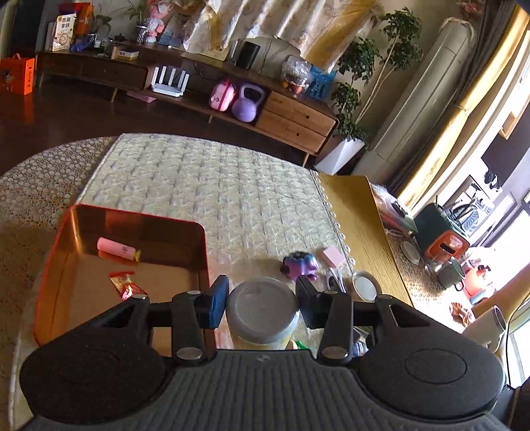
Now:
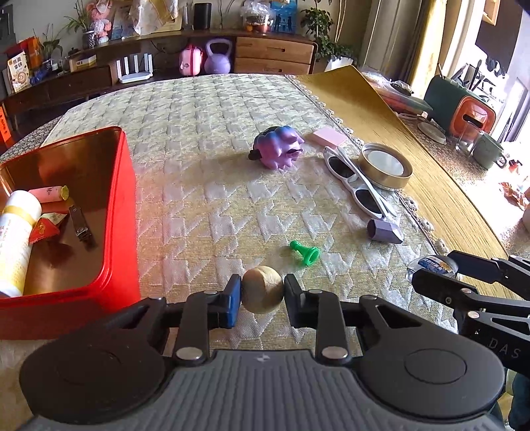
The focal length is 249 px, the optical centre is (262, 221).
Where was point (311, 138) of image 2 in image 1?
[320, 255]
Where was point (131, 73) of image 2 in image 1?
[164, 83]
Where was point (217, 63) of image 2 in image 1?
[245, 108]
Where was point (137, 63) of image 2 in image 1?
[173, 77]
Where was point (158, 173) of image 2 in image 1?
[213, 260]
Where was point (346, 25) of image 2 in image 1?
[371, 110]
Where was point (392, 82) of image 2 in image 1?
[393, 201]
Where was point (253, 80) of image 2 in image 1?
[285, 171]
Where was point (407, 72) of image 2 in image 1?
[410, 169]
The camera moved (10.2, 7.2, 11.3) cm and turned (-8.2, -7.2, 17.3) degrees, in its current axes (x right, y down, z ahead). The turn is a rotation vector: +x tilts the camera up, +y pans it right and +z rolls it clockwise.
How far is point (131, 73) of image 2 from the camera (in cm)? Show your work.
In image 1: (164, 83)
Lens distortion: too large to triangulate
Depth by eye ≈ 136.5 cm
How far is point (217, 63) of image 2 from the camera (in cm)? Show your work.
In image 1: (245, 108)
Lens distortion: too large to triangulate
Depth by eye ≈ 132.6 cm
